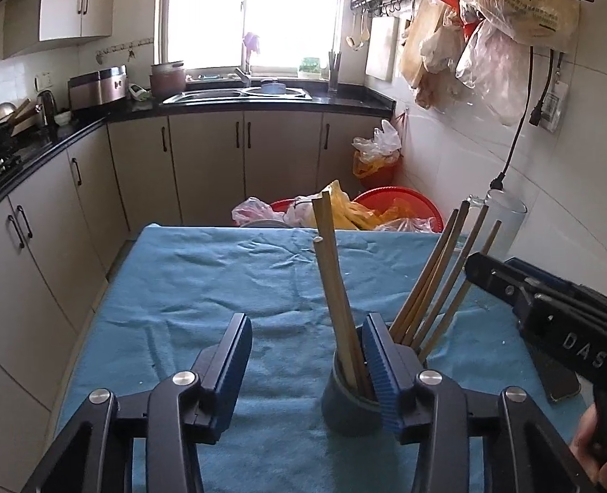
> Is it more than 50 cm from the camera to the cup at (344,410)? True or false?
False
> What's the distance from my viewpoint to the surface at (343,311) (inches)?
8.6 in or so.
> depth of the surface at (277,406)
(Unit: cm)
It's about 28.1 cm away.
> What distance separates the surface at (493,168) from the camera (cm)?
Looks like 65.2 cm.
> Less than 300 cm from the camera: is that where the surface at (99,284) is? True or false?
True
